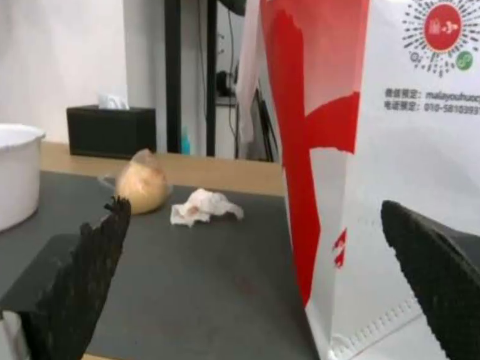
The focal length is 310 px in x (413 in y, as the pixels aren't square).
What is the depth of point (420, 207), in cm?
20.6
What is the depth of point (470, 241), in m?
0.09
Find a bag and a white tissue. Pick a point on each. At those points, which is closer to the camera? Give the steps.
Bag: pixel (403, 90), depth ≈ 19.8 cm
White tissue: pixel (204, 202), depth ≈ 49.7 cm
Compare the depths: 19.8 < 49.7
Closer: bag
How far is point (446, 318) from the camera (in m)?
0.09
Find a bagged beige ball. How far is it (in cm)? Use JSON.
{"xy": [142, 184], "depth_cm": 49.0}
